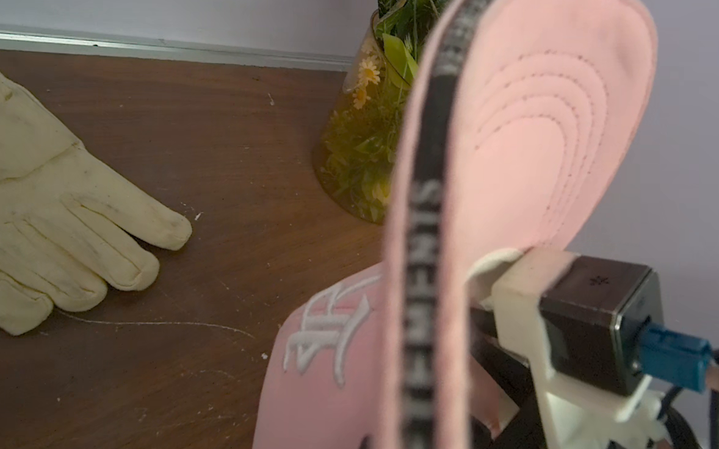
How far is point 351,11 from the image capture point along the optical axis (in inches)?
22.10

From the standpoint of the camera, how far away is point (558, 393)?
0.131 meters

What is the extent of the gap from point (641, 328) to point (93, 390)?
0.308m

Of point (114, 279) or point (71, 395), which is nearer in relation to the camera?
point (71, 395)

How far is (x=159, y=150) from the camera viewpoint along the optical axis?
0.397 metres

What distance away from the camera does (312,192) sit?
0.463m

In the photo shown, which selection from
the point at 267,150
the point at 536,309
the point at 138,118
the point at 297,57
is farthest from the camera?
the point at 297,57

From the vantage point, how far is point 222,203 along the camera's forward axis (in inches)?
15.70

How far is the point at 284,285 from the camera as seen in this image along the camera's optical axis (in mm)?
384

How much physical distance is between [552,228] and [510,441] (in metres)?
0.084

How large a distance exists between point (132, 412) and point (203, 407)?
0.142 ft

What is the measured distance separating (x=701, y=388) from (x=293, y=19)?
53.5 centimetres

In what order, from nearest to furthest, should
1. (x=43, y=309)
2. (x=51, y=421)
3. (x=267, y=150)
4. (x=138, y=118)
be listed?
(x=51, y=421) → (x=43, y=309) → (x=138, y=118) → (x=267, y=150)

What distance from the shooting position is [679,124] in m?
0.469

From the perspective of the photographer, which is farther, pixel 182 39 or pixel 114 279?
pixel 182 39

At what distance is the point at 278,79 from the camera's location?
21.39 inches

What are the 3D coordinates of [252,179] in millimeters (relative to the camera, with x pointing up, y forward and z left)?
(43, 433, 108)

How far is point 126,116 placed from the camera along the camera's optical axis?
40.2cm

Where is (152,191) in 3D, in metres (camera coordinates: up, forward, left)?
(0.027, 0.372, 0.178)

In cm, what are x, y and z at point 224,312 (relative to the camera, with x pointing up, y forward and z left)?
(-6.6, 34.5, 10.8)

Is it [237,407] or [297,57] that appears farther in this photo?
[297,57]

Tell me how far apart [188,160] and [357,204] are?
0.176 meters

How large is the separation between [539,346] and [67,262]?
1.016ft
